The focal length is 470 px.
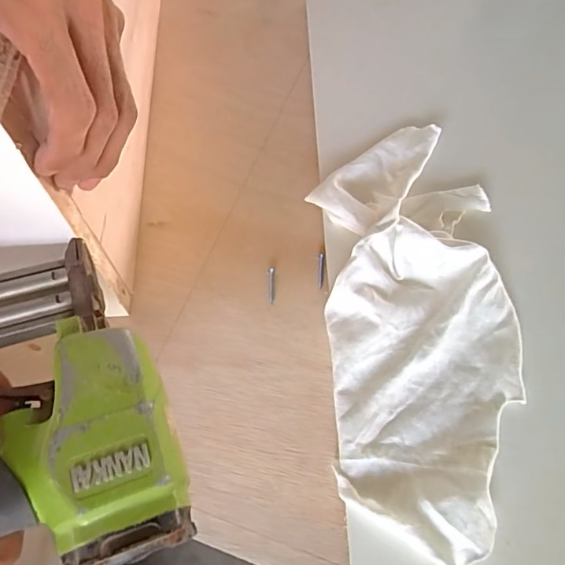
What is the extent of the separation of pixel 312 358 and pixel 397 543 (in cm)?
13.4

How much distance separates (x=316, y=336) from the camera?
1.214 feet

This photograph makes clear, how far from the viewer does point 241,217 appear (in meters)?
0.43

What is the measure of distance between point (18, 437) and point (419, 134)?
15.34 inches

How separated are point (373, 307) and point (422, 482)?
0.12 meters

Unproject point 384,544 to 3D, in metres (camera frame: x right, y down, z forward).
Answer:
(0.062, 0.160, 0.288)

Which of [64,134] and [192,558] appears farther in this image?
[192,558]

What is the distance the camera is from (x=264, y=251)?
0.41 m

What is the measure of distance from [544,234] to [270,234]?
1.353 ft

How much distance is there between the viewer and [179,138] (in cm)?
48.8

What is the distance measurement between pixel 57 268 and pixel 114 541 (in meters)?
0.15

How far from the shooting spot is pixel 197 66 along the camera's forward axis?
0.54 meters

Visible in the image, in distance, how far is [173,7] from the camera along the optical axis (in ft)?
1.91

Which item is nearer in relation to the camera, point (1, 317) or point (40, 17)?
point (40, 17)

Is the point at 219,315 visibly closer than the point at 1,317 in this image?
No

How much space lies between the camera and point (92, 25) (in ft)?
0.69

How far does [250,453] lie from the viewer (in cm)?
33.1

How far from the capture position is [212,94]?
511 millimetres

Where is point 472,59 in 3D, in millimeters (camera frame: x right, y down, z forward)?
(246, -289, 610)

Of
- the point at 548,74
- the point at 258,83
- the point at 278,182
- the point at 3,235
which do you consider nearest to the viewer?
the point at 3,235

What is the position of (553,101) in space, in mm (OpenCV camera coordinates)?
(347, -231, 604)

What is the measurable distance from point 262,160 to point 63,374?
1.001 feet

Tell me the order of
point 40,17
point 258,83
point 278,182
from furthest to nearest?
point 258,83, point 278,182, point 40,17
